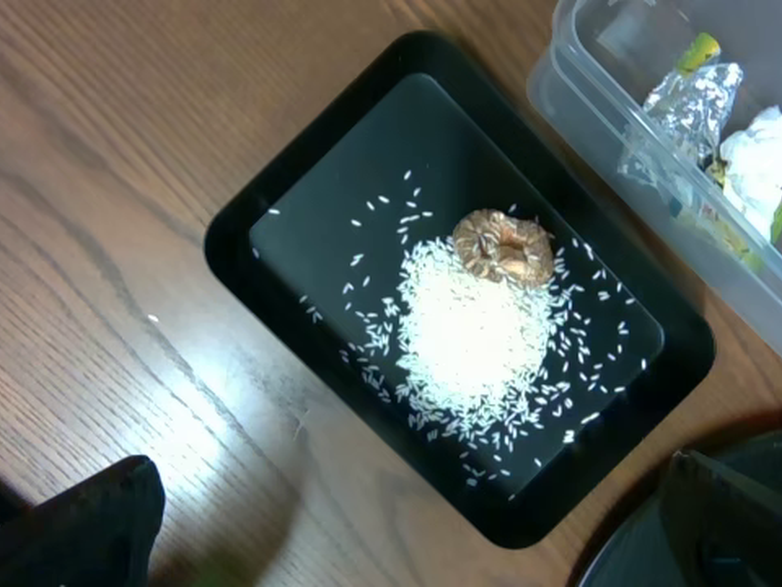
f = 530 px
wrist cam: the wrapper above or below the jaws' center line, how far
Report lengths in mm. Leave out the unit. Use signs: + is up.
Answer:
8
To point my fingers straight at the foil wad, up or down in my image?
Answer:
up
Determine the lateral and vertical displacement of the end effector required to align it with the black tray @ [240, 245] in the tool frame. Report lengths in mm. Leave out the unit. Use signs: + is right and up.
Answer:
-106, -44
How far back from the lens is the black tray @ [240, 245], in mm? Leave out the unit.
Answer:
326
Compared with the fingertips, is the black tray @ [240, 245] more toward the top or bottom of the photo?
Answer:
top
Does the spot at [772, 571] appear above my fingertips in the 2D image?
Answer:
no
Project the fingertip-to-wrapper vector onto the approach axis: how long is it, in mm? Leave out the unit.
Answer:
256
